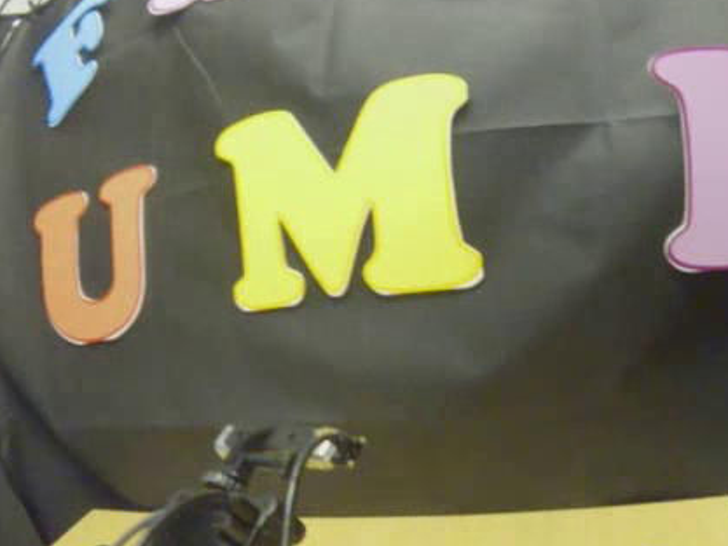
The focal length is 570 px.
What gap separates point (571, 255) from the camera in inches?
24.78

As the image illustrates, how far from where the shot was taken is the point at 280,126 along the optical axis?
78.5cm

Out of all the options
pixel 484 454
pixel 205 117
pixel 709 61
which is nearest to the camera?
pixel 709 61

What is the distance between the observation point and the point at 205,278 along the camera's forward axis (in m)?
0.824

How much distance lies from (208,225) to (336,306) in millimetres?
252

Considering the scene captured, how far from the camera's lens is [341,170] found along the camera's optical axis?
2.447ft

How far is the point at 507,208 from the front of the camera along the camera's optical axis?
661mm

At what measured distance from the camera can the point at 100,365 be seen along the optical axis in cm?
89.3

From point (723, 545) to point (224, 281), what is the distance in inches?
30.61

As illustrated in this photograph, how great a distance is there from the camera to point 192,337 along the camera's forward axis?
0.829 m

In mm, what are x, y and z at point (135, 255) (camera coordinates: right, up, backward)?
(-379, 57, -875)

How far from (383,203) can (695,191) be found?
37.7cm

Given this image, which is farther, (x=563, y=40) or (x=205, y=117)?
(x=205, y=117)

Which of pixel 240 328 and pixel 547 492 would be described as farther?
pixel 240 328

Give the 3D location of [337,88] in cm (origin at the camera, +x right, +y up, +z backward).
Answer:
(-5.6, 29.2, -75.0)

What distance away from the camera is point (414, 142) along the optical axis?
70.6cm

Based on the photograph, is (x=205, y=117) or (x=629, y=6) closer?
(x=629, y=6)

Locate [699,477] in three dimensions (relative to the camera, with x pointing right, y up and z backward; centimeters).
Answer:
(42.4, -28.8, -58.1)

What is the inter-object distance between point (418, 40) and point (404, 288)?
383 mm

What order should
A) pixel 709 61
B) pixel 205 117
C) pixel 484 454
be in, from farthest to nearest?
1. pixel 205 117
2. pixel 484 454
3. pixel 709 61

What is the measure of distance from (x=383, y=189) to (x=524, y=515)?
0.525m

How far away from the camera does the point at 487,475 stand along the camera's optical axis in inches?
26.85

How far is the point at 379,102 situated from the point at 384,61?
6.9 centimetres
